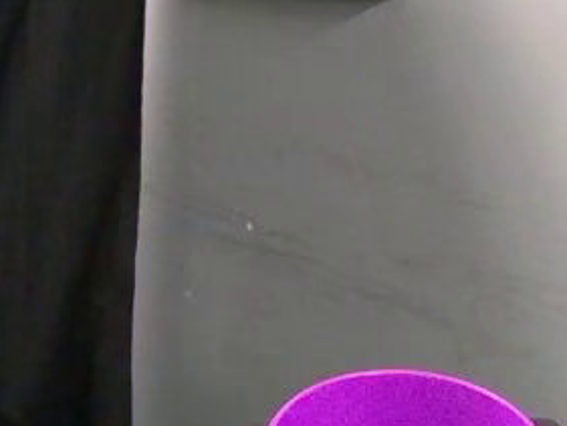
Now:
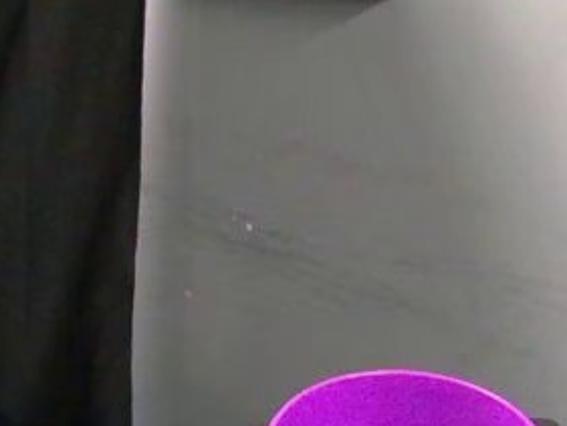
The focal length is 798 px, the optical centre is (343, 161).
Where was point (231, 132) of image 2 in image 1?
[230, 132]
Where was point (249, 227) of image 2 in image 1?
[249, 226]
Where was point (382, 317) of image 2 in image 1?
[382, 317]
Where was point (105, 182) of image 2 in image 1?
[105, 182]
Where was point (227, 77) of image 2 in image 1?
[226, 77]
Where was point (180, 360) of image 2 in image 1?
[180, 360]
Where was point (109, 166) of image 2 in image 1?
[109, 166]
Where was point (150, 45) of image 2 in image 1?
[150, 45]
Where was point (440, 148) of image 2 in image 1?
[440, 148]
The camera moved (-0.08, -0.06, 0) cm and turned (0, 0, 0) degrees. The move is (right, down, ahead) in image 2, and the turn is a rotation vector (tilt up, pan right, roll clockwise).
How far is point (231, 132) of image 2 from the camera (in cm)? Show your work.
In image 1: (230, 132)
Lens distortion: small
With the camera's turn undone = (230, 132) rotated by (0, 0, 0) degrees = (230, 132)
Shift in x = 230 - 231 = -1 px, too small to triangulate
Estimated depth ≈ 98.4 cm
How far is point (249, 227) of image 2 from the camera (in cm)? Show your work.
In image 1: (249, 226)
Lens distortion: small
With the camera's turn undone = (249, 226) rotated by (0, 0, 0) degrees = (249, 226)
Shift in y = 226 - 227 = -1 px, too small to triangulate
Estimated depth ≈ 97.3 cm
